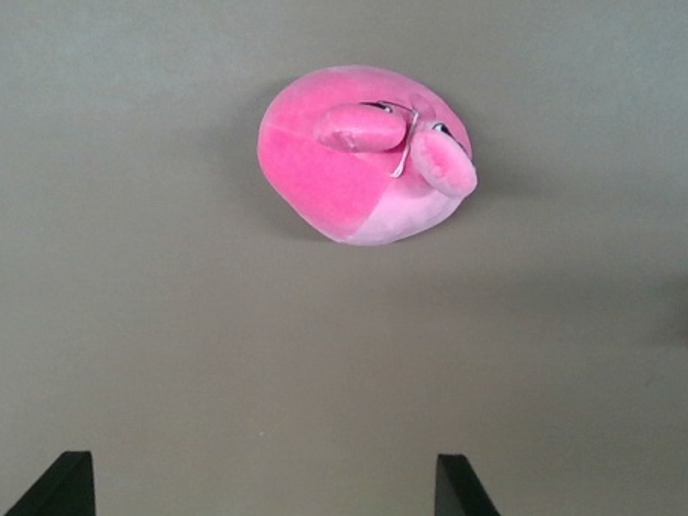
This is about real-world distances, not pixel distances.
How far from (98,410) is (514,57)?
586mm

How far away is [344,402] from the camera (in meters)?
0.651

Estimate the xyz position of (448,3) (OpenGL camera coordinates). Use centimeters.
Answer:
(9.7, 23.7, -55.4)

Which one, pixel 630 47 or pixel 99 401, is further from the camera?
pixel 99 401

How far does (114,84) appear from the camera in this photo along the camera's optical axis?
568 millimetres

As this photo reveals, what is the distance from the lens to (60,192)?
59.3cm

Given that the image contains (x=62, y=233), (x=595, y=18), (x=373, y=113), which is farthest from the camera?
(x=62, y=233)

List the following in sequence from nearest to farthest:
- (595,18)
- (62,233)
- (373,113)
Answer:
(373,113) → (595,18) → (62,233)

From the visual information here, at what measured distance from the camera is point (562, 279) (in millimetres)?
617

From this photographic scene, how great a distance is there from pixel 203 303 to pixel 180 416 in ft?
0.464

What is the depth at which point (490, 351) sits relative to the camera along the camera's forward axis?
0.636 metres

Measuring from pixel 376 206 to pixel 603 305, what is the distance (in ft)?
1.003

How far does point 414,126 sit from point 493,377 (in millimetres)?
324

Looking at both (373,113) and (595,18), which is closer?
(373,113)

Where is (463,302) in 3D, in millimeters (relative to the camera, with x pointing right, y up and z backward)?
(125, -47, -623)

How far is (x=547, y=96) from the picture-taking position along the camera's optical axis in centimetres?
57.4

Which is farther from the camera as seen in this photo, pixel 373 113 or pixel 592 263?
pixel 592 263

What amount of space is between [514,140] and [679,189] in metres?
0.171

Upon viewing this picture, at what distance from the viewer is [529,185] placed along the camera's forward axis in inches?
23.41

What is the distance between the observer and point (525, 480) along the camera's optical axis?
2.206ft

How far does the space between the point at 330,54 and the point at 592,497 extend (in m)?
0.568

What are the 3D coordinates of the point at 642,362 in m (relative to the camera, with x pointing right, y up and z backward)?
(0.318, -0.112, -0.639)

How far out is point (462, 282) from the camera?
2.028ft
